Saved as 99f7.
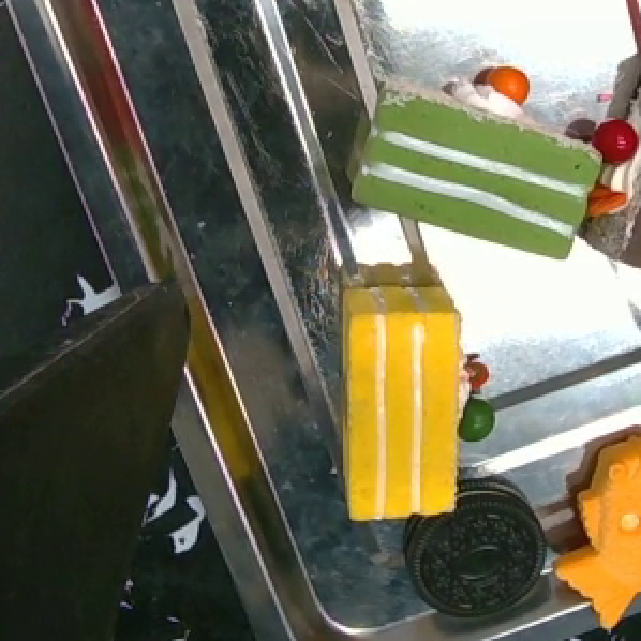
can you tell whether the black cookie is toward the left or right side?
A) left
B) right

B

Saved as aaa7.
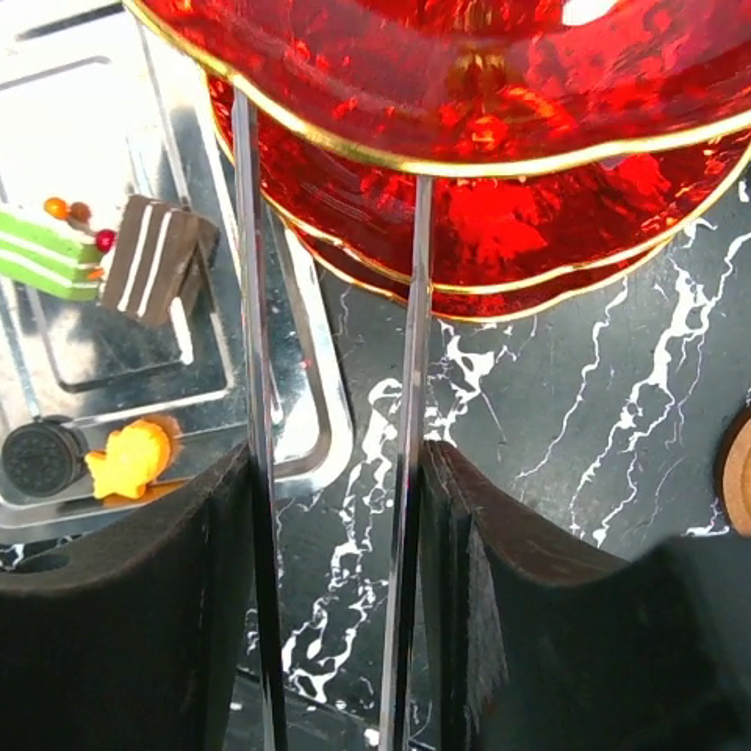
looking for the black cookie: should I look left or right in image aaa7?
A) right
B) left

B

